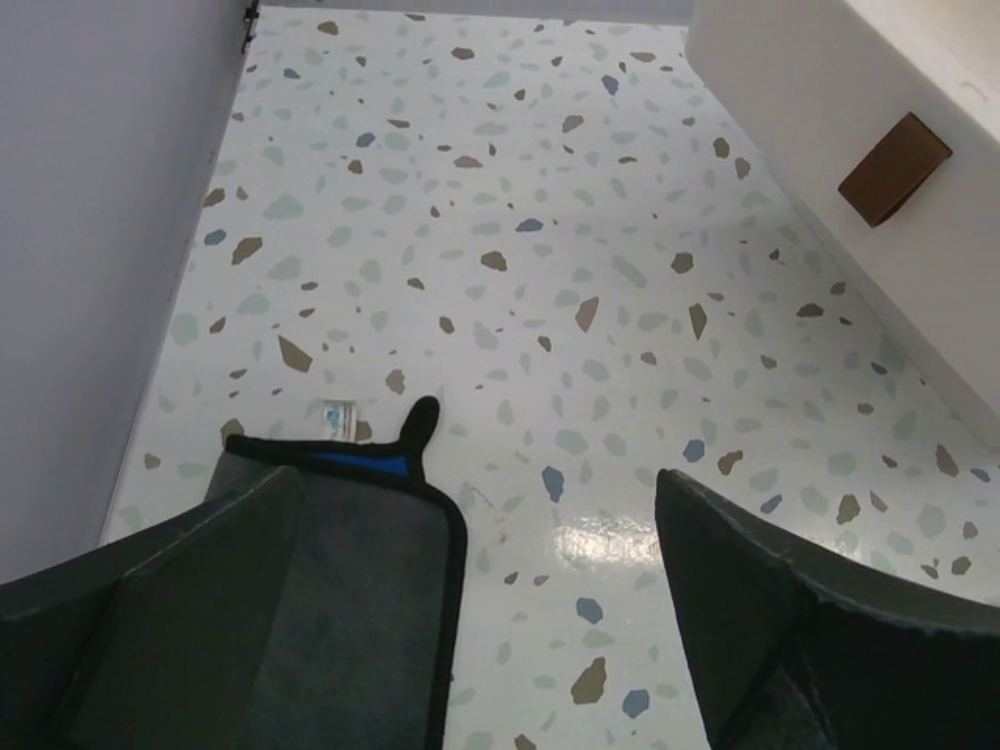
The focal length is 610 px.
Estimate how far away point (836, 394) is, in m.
0.389
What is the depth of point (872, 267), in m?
0.245
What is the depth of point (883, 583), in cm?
8.0
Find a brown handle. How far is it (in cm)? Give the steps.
Pixel: (908, 155)
Opposite edges: (872, 150), (915, 191)
Size in the image = sqrt((915 - 872)^2 + (191 - 150)^2) = 59 px
Real size: about 2.1 cm
Depth = focal length * real size / size in the image = 610 * 2.1 / 59 = 21.7 cm
